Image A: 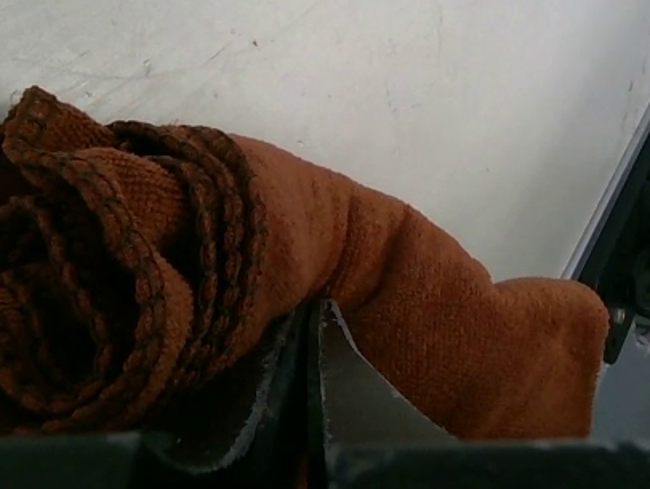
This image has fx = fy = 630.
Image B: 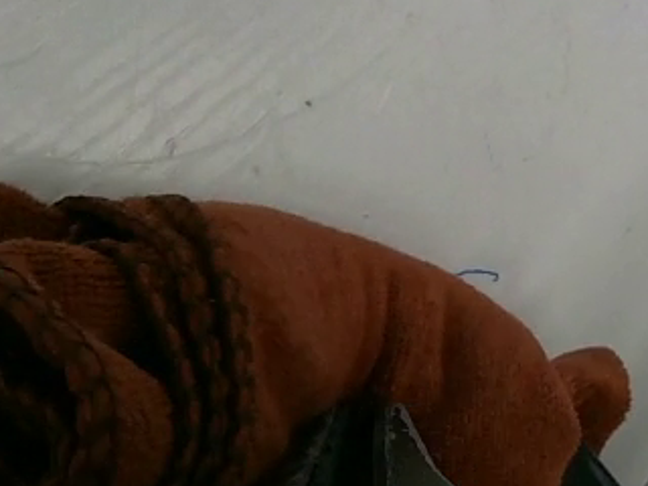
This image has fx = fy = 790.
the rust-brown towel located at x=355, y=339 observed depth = 0.129 m
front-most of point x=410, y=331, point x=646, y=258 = Point x=410, y=331
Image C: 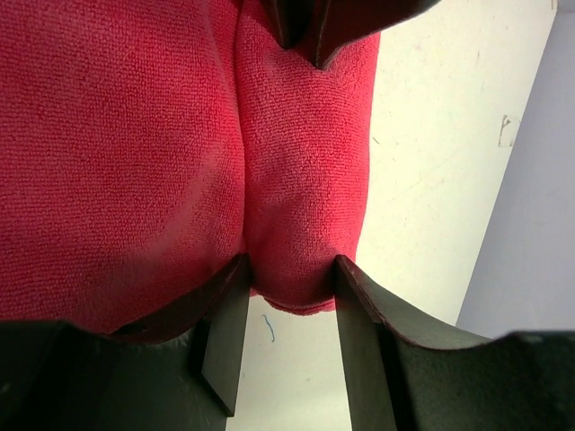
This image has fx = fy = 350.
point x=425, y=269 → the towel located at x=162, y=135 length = 0.341 m
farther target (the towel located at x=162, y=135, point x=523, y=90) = Point x=523, y=90
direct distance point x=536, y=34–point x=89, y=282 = 0.650 m
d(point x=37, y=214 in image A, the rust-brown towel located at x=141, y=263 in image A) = 0.020 m
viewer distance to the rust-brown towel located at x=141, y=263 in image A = 0.088 m
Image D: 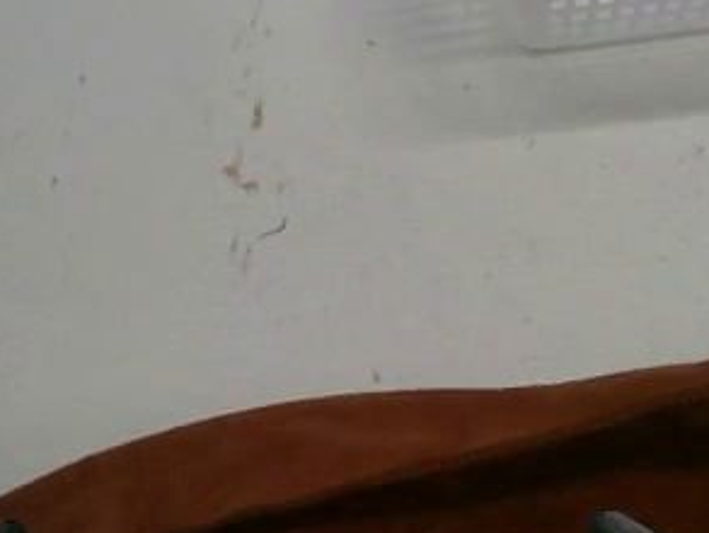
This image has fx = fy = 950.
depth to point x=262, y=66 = 0.496 m
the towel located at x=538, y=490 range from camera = 0.361 m
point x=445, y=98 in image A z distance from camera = 0.225 m
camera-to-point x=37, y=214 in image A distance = 0.094 m
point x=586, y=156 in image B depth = 0.227 m
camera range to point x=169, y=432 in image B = 0.106 m
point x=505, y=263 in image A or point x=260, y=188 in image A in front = Point x=260, y=188 in image A
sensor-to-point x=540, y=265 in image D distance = 0.420 m
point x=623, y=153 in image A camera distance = 0.379 m
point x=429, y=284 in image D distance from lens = 0.423 m
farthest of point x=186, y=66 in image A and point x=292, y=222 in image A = Point x=186, y=66 in image A
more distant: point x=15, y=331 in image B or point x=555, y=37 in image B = Point x=555, y=37 in image B
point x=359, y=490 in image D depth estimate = 0.368 m
